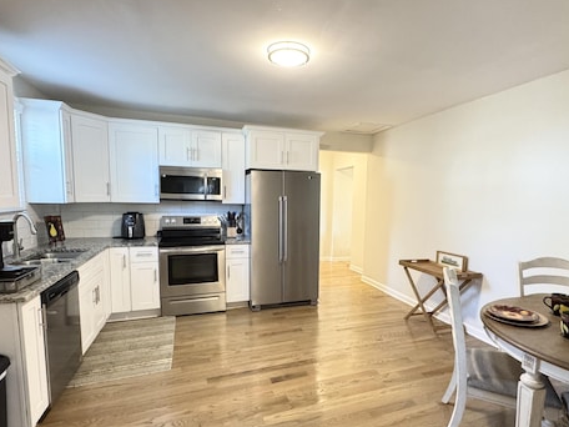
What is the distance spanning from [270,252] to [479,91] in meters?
2.92

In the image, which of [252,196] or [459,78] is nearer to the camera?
[459,78]

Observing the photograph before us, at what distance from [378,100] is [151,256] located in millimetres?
3125

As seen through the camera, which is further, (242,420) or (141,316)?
(141,316)

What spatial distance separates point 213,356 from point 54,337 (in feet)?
4.08

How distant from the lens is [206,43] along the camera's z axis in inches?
93.4

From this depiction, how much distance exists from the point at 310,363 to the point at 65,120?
3.48 metres

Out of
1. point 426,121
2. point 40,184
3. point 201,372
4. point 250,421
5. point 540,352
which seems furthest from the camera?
point 426,121

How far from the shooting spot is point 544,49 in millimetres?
2236

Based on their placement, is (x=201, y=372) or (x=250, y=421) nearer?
(x=250, y=421)

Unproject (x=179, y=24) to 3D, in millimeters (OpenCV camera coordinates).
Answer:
(-658, -1189, 2137)

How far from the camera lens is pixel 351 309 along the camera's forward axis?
13.7ft

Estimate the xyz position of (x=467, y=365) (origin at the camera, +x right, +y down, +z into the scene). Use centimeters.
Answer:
(114, 95, 185)

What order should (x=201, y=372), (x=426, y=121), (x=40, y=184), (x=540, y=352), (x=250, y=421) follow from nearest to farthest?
1. (x=540, y=352)
2. (x=250, y=421)
3. (x=201, y=372)
4. (x=40, y=184)
5. (x=426, y=121)

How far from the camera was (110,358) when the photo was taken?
285cm

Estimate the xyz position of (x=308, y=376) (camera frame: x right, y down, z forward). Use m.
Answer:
(0.21, 1.36, 2.55)

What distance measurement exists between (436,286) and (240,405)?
2628 mm

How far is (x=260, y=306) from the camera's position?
417 centimetres

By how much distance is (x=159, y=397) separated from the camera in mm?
2307

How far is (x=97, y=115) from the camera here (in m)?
3.84

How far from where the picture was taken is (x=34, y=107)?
134 inches

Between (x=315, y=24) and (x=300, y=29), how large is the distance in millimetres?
115

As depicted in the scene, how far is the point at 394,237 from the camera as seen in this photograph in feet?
15.4
